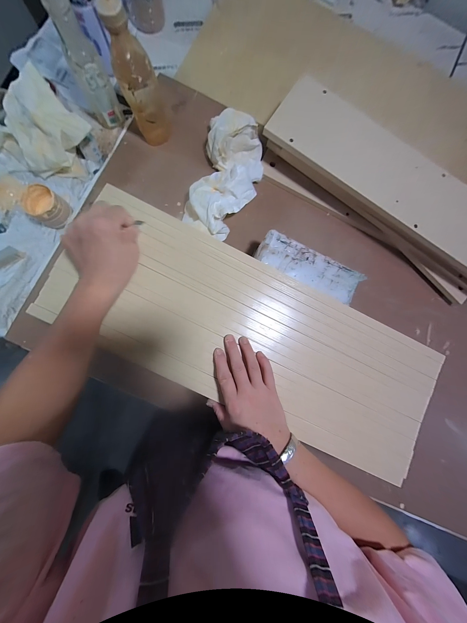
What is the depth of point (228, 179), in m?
0.44
